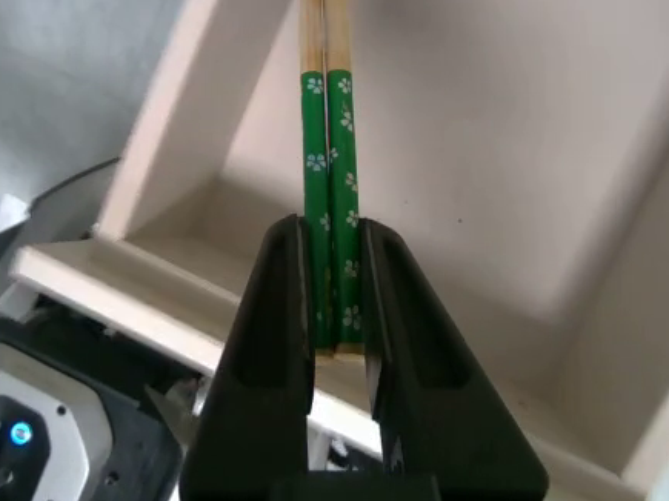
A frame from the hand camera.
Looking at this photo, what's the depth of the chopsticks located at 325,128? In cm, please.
14.1 centimetres

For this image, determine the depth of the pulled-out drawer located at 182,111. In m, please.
0.302 metres

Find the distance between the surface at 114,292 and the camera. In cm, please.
26.6 centimetres

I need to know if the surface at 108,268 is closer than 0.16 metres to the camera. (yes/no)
no

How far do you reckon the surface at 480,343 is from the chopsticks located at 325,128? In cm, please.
34.0 centimetres

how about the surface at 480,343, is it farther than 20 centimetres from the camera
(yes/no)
yes

